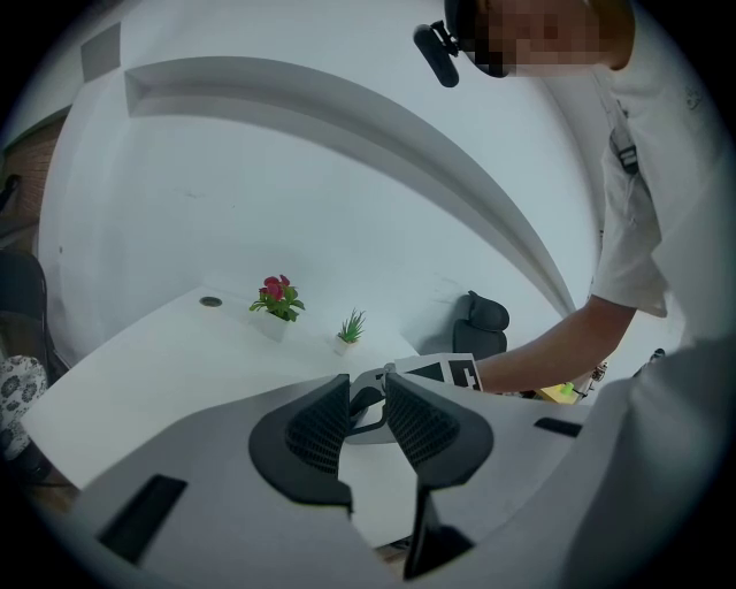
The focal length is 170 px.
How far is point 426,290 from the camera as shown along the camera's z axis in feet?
2.392

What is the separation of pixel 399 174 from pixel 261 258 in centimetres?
55.4

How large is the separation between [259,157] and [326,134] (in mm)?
223

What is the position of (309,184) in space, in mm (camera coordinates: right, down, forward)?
(-183, -340, 479)

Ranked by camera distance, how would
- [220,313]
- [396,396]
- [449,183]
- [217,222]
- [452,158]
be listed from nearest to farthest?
1. [396,396]
2. [220,313]
3. [217,222]
4. [452,158]
5. [449,183]

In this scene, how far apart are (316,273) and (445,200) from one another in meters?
0.578

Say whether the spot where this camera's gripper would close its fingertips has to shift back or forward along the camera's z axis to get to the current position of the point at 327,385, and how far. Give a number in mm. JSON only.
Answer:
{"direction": "back", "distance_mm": 18}

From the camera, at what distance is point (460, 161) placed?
482 mm

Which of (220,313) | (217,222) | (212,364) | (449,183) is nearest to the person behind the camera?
(212,364)

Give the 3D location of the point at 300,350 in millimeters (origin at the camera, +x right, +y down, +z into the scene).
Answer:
(-167, 142, 401)

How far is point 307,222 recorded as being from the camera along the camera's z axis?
0.516m

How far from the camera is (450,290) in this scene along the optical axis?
771mm

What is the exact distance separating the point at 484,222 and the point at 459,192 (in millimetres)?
212

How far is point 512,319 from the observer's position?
1.045 metres

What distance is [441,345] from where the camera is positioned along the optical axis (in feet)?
2.881

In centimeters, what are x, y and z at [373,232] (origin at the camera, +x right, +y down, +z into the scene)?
(1.7, -21.0, 58.7)

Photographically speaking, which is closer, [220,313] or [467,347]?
[220,313]

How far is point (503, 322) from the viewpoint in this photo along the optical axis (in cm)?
78.3

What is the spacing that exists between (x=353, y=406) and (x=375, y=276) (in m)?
0.476

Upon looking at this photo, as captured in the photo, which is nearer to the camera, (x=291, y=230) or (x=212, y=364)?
(x=212, y=364)

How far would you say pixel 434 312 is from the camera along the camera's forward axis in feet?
2.571

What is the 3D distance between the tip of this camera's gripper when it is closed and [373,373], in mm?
129

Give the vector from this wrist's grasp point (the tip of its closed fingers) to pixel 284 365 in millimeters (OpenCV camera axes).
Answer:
(-183, 99, 219)

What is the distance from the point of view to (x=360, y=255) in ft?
1.972

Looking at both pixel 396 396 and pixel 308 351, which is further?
pixel 308 351

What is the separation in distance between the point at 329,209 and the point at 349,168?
6.05 inches

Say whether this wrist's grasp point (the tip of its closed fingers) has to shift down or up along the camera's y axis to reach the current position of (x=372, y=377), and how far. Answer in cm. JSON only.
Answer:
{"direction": "down", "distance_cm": 6.3}
